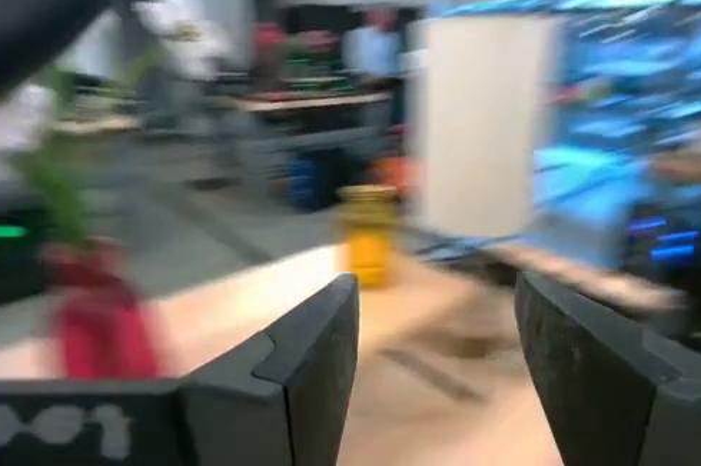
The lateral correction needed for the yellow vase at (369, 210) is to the left.
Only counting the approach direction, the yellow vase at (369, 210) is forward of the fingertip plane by 33 centimeters.
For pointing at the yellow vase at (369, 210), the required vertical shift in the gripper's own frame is down.
